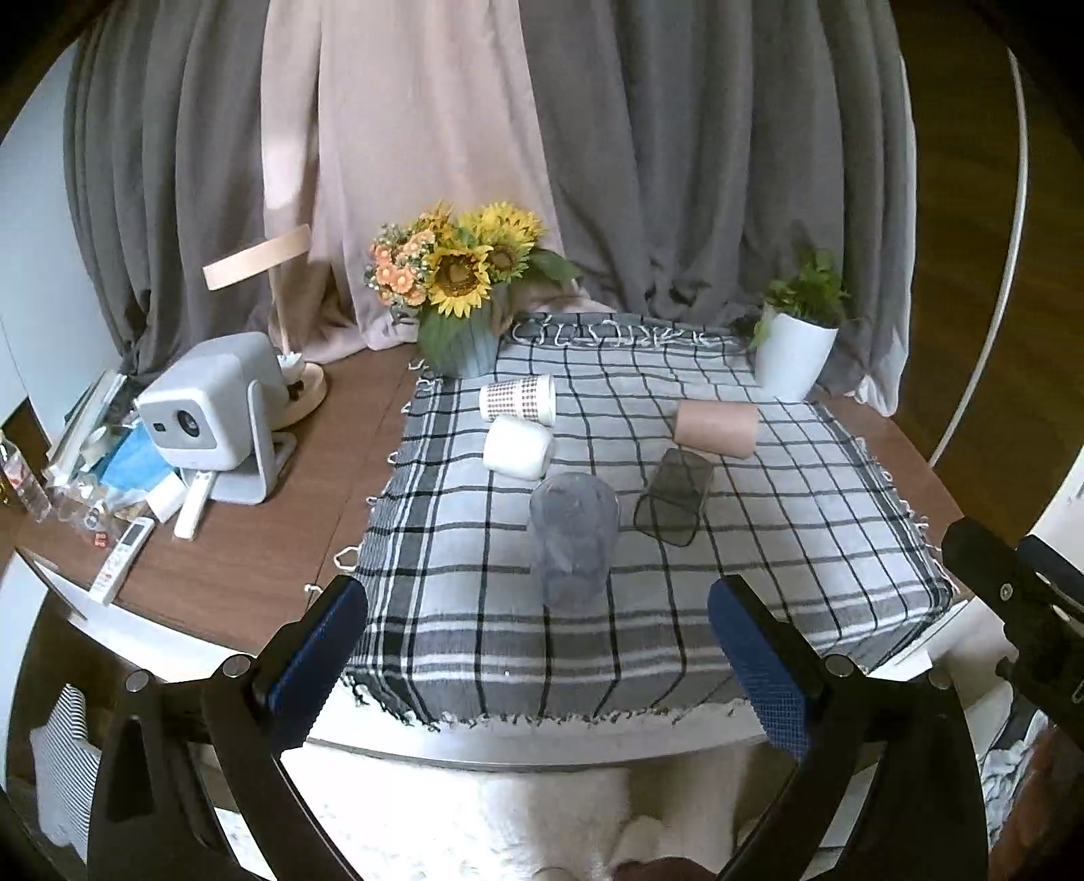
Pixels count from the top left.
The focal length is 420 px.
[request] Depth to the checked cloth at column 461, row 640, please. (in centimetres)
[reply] 33.1 centimetres
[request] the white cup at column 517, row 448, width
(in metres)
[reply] 0.073 metres
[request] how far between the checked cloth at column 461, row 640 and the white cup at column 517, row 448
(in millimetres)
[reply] 209 millimetres
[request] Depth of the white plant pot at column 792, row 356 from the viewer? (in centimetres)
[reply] 57.2 centimetres
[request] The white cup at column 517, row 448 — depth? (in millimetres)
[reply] 448 millimetres
